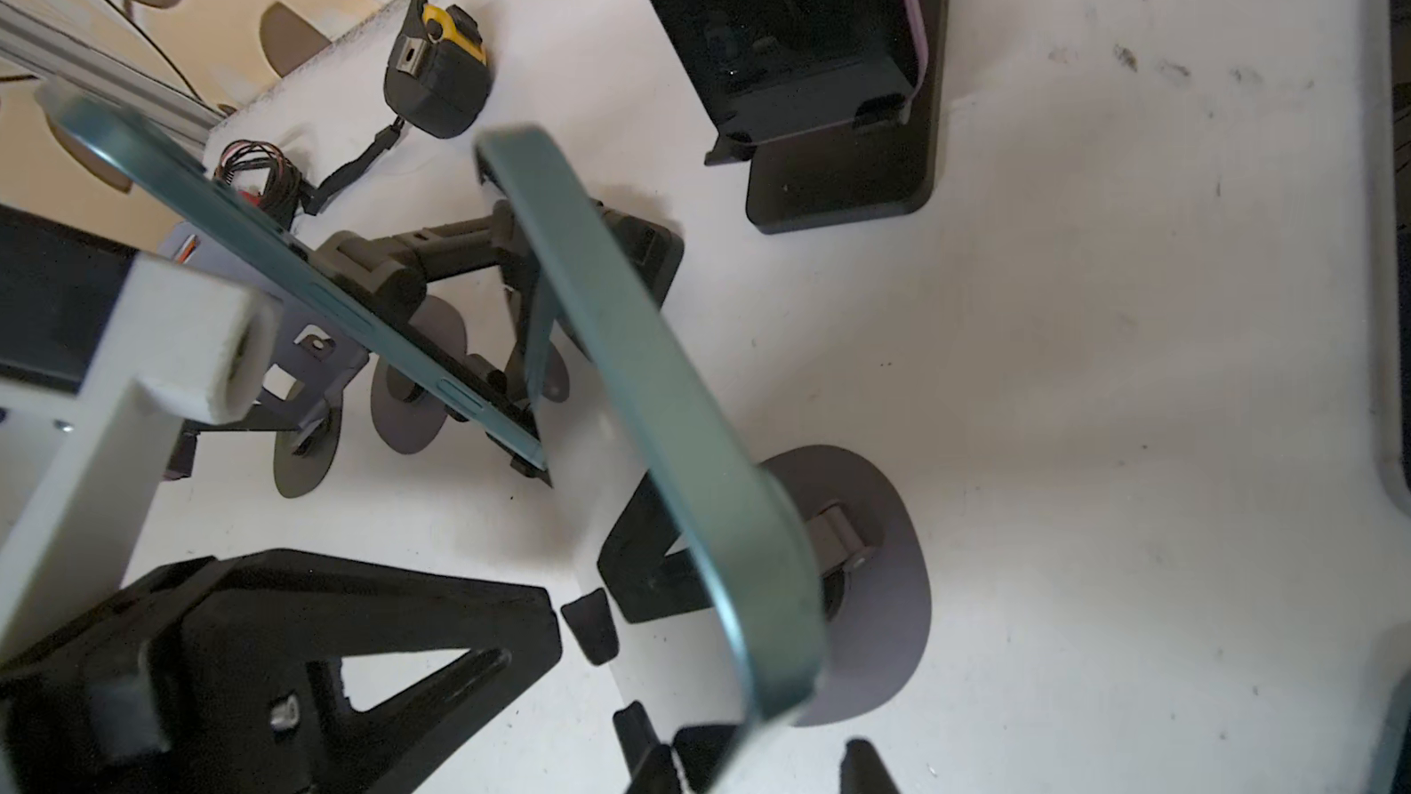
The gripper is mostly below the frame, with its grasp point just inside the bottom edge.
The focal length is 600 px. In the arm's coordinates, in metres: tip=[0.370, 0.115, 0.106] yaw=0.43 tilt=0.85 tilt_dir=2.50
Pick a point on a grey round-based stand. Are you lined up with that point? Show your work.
Grey round-based stand: pixel (878, 627)
Where the gripper would land if it went straight down: (912, 689)
Offset right in the image ≈ -0.009 m
Offset up in the image ≈ 0.017 m
Image right, in the arm's axes = (cos(yaw), sin(yaw)) = (cos(0.43), sin(0.43)) = (0.909, 0.417)
Image up, in the arm's axes = (-sin(yaw), cos(yaw)) = (-0.417, 0.909)
Move = offset right × image right + offset up × image up = -0.009 × (0.909, 0.417) + 0.017 × (-0.417, 0.909) = (-0.015, 0.012) m
Goal = tip + move = (0.370, 0.115) + (-0.015, 0.012) = (0.355, 0.127) m
Distance to move = √((-0.015)² + 0.012²) = 0.019 m
Lined up (within 0.02 m)? 0.019 < 0.02, so yes
